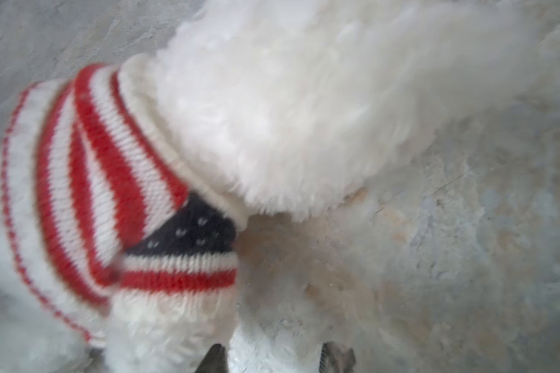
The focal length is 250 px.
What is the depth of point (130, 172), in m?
0.090
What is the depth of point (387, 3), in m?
0.074
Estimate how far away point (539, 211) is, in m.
0.132
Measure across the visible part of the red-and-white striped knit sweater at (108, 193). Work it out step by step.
True size ≈ 9.8 cm
Endpoints: (59, 80), (154, 297)
Size in the image = √((154 − 59)² + (297 − 80)²) = 237 px
